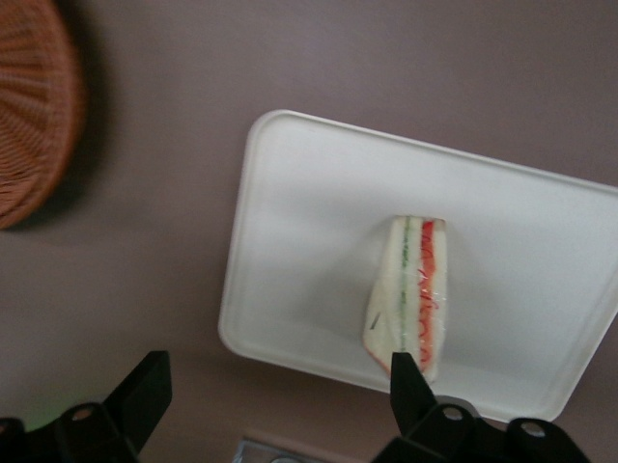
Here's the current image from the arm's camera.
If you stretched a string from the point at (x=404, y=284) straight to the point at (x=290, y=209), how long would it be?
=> Looks like 12.8 cm.
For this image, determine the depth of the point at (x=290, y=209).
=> I'd say 36.5 cm.
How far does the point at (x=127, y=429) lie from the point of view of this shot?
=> That's 11.4 cm.
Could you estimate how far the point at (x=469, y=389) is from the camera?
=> Approximately 40.2 cm.
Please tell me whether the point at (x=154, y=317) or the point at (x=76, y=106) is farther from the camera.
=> The point at (x=154, y=317) is further.
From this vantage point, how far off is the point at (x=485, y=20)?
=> It's about 29.9 cm away.
